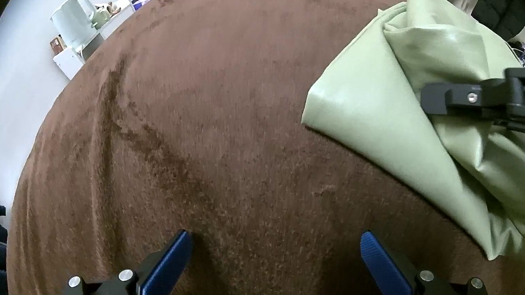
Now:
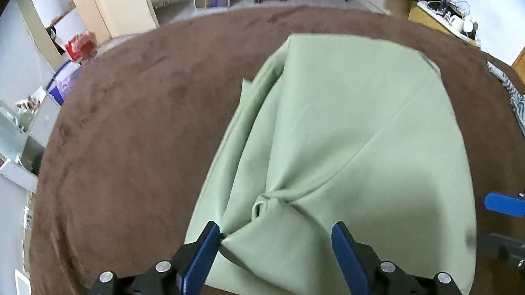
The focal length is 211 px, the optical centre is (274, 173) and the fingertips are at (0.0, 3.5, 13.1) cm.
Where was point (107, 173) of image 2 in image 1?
[216, 25]
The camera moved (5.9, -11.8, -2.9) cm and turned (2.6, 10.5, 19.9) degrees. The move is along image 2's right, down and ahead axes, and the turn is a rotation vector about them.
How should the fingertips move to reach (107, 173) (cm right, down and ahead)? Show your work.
Same point in image 1: (216, 25)
Lens distortion: too large to triangulate
Depth ≈ 19.9 cm
Right of the camera ≈ -20.4 cm
Down from the camera ≈ 0.1 cm
From the fingertips = (right, down, depth) - fingertips = (-20.4, 0.1, 19.9) - (0.0, 3.5, 13.1) = (-20.4, -3.4, 6.8) cm
Between the fingers? no
